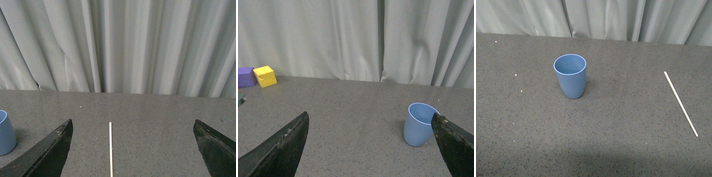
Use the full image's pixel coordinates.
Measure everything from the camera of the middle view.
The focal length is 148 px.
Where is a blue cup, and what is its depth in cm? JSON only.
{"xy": [418, 124], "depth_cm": 33.5}
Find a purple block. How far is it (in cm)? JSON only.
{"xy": [245, 77], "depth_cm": 58.8}
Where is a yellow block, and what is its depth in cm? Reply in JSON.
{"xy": [265, 76], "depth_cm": 59.5}
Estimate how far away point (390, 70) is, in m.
0.633
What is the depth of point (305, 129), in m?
0.092
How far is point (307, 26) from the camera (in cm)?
56.9
